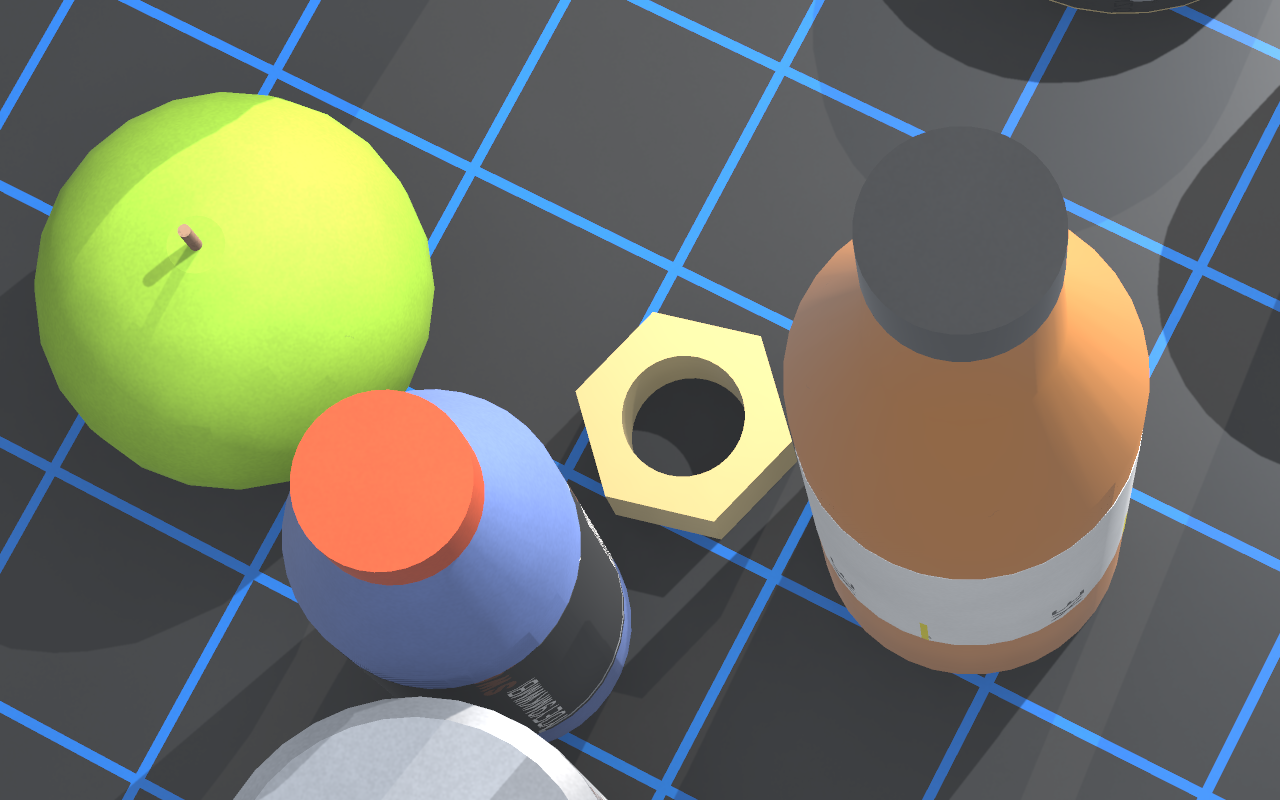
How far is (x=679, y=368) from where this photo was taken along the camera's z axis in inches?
28.77

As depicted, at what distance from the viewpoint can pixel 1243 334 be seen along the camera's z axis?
73.1 cm

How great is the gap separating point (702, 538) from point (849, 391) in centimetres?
17.0

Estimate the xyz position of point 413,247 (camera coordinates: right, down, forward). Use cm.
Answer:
(-4.4, -3.0, 70.4)

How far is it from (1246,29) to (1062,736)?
151 mm

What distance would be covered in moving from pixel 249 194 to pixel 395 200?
0.033 m

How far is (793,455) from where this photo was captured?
72.6 cm

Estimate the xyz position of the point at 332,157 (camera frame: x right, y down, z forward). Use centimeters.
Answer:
(-5.9, -4.7, 69.5)

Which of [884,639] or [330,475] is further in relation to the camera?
[884,639]

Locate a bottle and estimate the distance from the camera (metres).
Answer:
[967, 407], 0.544 metres

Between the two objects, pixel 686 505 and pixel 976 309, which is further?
pixel 686 505

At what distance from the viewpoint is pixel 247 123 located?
694 millimetres

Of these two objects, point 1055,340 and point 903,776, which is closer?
point 1055,340

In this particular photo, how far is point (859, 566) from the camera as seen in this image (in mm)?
639

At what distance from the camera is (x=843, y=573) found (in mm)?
672

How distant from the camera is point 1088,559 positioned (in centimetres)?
63.8

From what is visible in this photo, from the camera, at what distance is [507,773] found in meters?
0.615

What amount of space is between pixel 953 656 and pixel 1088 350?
14.8 centimetres
